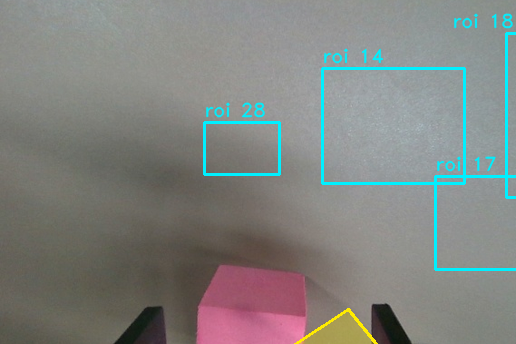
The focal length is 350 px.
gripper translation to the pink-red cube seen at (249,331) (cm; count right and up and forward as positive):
-1, -2, +2
